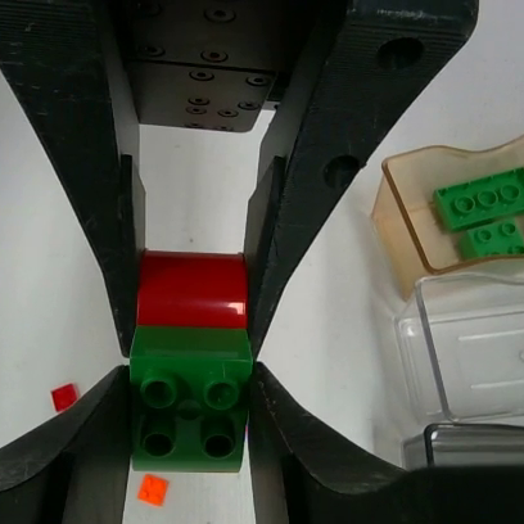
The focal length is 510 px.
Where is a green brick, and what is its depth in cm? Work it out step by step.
Position in the image: (507, 193)
Endpoints: (481, 177), (492, 219)
Apparent size = sqrt((492 - 481)**2 + (219 - 177)**2) = 43 px
Actual size ~ 3.1 cm
Depth = focal length * actual size / apparent size = 510 * 3.1 / 43 = 36.8 cm
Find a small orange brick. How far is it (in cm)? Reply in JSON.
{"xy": [153, 487], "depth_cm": 32.8}
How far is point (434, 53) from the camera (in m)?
0.09
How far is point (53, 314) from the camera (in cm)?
37.5
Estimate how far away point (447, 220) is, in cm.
34.6
